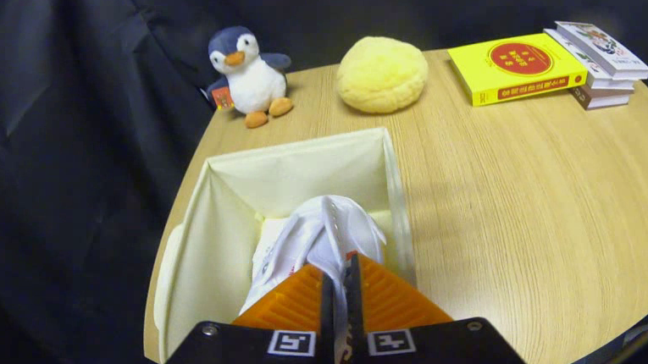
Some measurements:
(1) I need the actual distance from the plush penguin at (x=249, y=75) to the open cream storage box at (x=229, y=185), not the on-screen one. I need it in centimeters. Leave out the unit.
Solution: 29.3
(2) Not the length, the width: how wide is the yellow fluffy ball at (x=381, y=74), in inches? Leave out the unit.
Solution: 5.8
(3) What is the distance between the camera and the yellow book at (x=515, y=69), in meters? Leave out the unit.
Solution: 0.424
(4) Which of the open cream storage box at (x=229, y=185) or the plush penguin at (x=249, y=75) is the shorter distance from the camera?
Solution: open cream storage box
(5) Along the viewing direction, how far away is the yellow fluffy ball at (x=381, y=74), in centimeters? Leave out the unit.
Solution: 42.1
